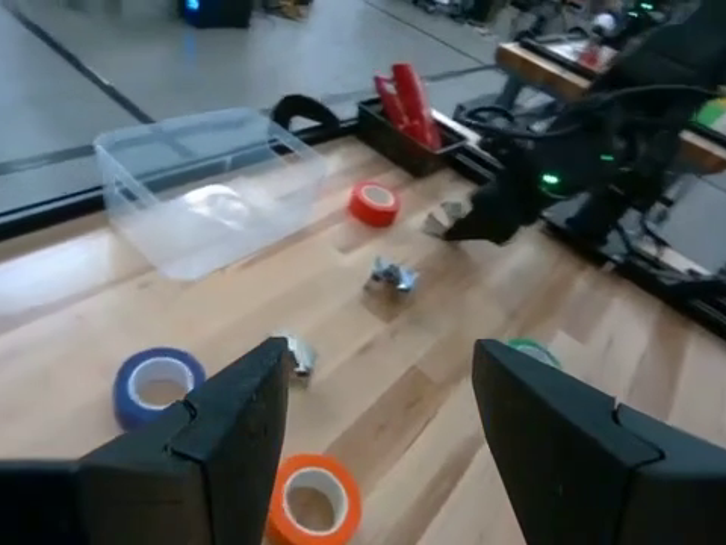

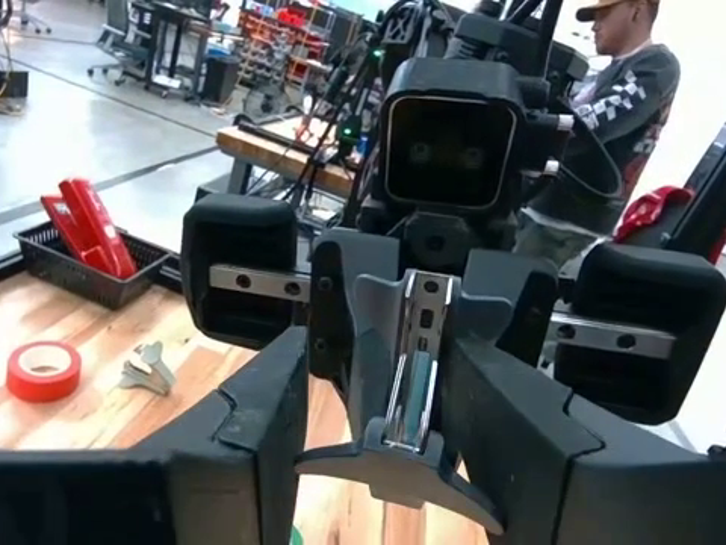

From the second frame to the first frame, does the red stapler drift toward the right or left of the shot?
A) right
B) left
A
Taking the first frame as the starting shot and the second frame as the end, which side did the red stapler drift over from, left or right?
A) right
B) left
A
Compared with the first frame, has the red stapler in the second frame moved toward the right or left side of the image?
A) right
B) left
B
